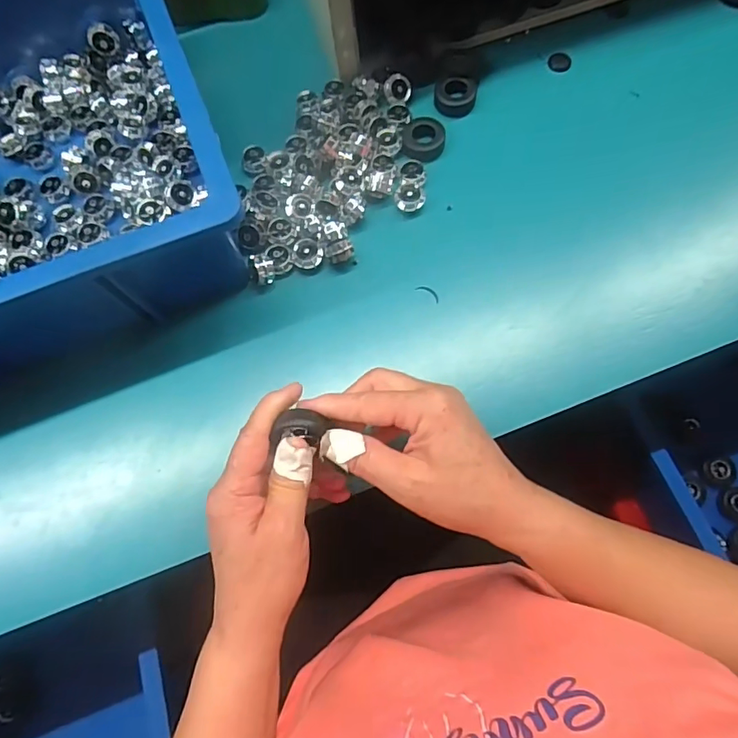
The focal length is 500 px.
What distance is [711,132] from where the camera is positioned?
0.459 meters

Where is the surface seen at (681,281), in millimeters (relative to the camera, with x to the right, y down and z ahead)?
(259, -73, 414)

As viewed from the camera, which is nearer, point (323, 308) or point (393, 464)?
point (393, 464)

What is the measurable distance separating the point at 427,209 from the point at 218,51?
0.292 meters

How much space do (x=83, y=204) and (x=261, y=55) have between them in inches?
10.02

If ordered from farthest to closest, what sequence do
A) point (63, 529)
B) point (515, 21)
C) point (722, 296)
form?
point (515, 21) > point (722, 296) > point (63, 529)

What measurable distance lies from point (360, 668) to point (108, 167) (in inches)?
17.43

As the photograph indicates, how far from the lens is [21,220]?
0.425 metres

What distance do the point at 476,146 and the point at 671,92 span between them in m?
0.197

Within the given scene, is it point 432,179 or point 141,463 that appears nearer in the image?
point 141,463

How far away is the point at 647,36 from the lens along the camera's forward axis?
0.509 meters

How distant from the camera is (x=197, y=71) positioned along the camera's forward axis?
0.510m

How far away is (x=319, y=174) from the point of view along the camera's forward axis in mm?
439

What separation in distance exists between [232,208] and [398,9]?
0.309m

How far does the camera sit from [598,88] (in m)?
0.487

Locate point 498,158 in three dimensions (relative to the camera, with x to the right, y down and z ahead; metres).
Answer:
(0.121, -0.196, 0.465)

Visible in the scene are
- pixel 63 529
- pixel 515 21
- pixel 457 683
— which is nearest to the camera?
pixel 457 683

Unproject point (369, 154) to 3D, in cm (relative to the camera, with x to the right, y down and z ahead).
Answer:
(0.0, -19.1, 44.5)

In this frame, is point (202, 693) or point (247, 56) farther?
point (247, 56)

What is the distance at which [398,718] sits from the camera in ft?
0.810

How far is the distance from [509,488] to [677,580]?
0.115 metres

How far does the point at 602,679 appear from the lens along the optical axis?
21.5 centimetres

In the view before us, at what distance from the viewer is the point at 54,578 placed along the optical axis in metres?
0.357
